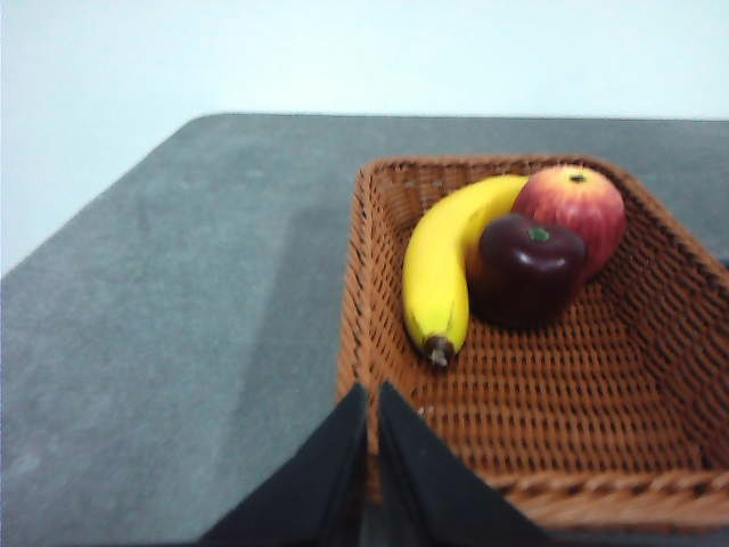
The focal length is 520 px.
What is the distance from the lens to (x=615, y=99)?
669 millimetres

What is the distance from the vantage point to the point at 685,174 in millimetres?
523

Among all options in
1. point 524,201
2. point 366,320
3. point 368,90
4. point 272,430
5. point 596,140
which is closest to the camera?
point 366,320

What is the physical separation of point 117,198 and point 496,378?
0.384 metres

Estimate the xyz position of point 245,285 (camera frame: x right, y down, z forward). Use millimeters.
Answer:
(-89, 8, 360)

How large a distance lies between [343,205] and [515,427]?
10.81 inches

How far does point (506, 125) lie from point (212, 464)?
1.832ft

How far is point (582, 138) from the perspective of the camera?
0.615 metres

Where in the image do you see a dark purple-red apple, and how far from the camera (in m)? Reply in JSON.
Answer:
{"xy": [526, 268], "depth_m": 0.266}

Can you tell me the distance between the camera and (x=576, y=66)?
0.648 m

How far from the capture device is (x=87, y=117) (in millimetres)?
706

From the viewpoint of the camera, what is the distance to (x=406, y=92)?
2.211ft

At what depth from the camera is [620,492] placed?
0.519ft

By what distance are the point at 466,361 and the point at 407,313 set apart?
4.6 cm

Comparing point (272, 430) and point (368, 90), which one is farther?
point (368, 90)

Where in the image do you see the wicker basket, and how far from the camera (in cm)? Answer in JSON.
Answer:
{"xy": [570, 446], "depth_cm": 23.7}

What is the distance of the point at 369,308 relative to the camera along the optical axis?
0.776 feet

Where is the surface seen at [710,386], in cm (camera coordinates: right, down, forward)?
(15.6, 5.2, 24.0)

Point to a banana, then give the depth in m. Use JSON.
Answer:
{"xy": [439, 268], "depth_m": 0.286}

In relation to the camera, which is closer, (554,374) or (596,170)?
(554,374)

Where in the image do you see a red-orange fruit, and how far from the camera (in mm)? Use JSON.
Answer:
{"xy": [575, 205], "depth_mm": 303}
